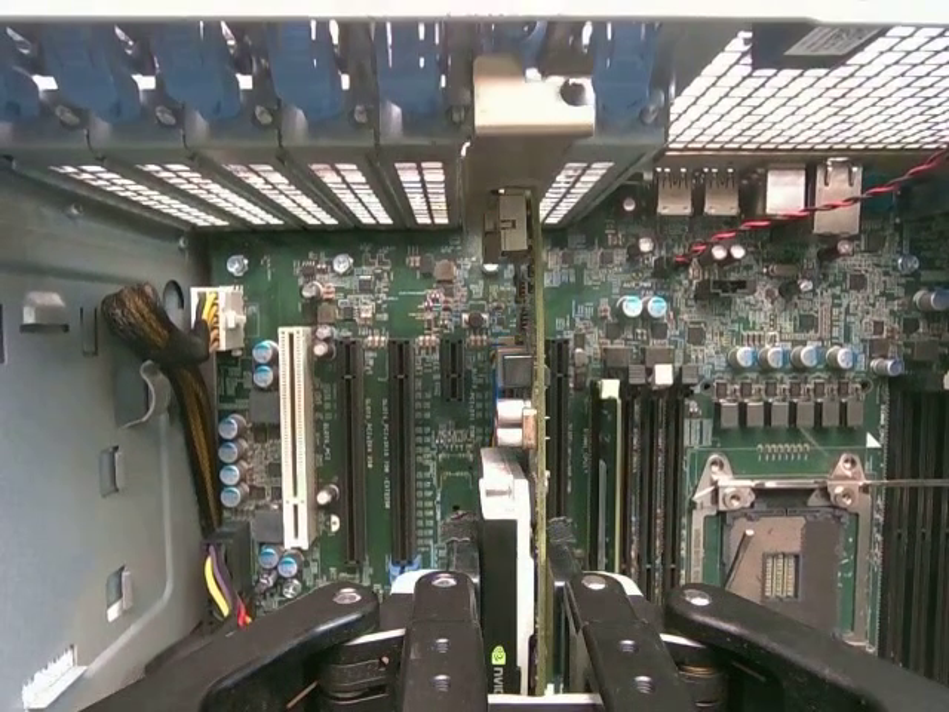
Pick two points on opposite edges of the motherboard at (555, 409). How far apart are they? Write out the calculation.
Actual size ≈ 27.5 cm
Edges: (217, 396), (889, 423)
Size in the image = √((889 − 217)² + (423 − 396)²) = 673 px
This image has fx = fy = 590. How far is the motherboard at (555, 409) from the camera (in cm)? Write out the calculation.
Depth = focal length × actual size ÷ size in the image = 590 × 27.5 ÷ 673 = 24.1 cm
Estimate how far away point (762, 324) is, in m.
0.23
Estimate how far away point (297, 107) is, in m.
0.12
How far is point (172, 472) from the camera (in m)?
0.21
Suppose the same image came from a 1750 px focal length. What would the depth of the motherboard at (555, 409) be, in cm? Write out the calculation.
Depth = focal length × actual size ÷ size in the image = 1750 × 27.5 ÷ 673 = 71.5 cm
